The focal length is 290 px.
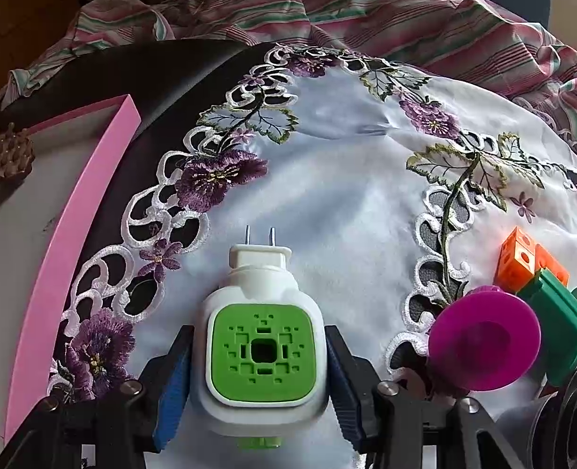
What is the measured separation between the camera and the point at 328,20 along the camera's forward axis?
0.44 metres

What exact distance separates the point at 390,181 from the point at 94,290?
7.81 inches

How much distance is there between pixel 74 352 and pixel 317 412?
0.13 metres

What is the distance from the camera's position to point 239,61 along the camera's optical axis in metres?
0.29

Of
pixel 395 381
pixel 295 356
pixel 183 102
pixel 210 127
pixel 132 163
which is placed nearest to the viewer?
pixel 295 356

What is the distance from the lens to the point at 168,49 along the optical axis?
352mm

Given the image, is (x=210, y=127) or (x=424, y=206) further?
(x=210, y=127)

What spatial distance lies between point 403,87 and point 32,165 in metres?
0.39

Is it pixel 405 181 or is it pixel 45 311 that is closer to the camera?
pixel 45 311

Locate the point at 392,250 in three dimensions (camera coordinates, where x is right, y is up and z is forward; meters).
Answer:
(0.060, -0.009, 0.160)

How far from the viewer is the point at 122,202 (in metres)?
0.17

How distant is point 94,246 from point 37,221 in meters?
0.08

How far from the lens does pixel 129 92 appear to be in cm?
27.8

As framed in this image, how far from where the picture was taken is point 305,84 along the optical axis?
25.2 cm

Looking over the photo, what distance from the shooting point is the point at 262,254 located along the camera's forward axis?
121 mm

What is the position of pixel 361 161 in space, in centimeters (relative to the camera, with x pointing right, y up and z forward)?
(5.1, 5.1, 19.5)

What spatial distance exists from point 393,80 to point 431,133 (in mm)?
87

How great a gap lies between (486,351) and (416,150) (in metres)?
0.15

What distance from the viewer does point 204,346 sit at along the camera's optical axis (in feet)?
0.29

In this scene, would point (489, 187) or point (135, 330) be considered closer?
point (135, 330)

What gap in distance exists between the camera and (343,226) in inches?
6.52

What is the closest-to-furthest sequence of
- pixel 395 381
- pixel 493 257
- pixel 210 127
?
pixel 395 381, pixel 493 257, pixel 210 127

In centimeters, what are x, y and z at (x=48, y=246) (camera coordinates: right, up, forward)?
(-12.6, -0.4, 11.5)
